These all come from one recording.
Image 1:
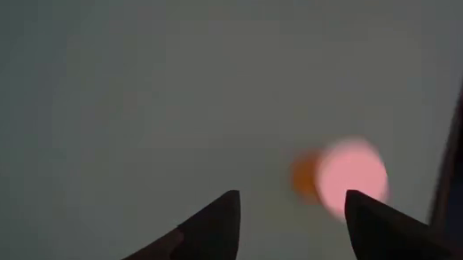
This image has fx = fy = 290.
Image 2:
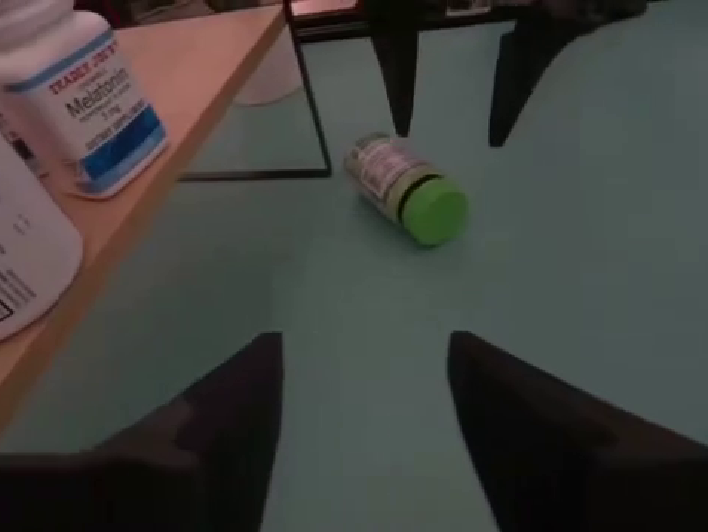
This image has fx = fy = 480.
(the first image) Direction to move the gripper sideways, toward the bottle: right.
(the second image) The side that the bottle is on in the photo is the left.
